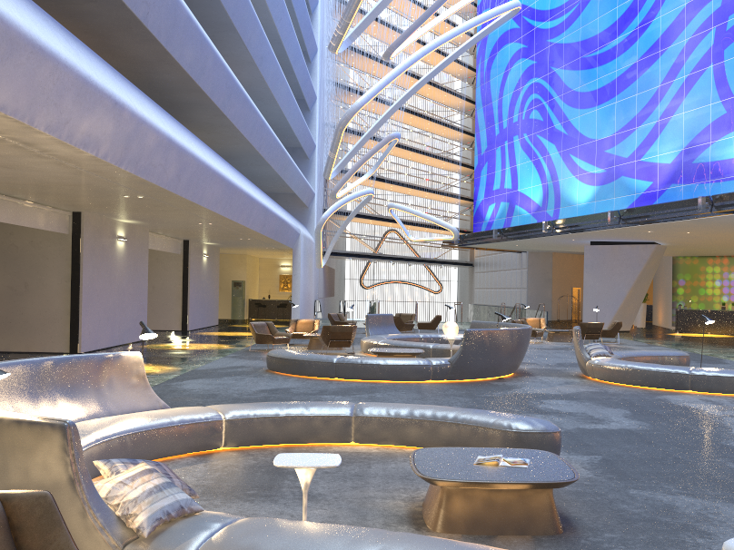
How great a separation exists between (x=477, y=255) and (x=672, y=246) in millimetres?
26078

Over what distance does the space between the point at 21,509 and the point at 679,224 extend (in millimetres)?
28187

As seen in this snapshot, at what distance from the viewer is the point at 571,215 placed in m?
35.0

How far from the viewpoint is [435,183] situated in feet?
194

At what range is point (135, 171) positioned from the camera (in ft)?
42.9

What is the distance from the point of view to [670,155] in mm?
28539

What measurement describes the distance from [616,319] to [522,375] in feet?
70.0

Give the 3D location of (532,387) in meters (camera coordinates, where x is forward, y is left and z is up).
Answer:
(14.14, -2.93, -1.98)

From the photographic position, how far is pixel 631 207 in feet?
101

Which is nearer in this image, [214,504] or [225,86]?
[214,504]

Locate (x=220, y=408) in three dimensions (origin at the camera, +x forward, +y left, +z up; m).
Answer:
(8.28, 1.50, -1.38)

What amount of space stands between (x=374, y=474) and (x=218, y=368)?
9.89 meters

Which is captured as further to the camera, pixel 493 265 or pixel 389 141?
pixel 493 265

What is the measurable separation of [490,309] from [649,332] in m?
22.7

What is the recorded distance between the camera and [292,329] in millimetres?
23968

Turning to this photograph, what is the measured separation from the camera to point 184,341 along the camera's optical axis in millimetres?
24615

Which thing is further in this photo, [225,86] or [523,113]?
[523,113]

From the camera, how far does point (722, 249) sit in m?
37.0

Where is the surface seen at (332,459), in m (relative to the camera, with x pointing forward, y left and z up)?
(4.97, 0.21, -1.14)

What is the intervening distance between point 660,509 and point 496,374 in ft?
29.9

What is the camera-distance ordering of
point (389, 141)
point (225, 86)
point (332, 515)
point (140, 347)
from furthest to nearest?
1. point (389, 141)
2. point (140, 347)
3. point (225, 86)
4. point (332, 515)

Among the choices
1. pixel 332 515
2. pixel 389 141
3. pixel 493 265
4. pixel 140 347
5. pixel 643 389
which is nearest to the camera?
pixel 332 515

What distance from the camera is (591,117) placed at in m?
33.6
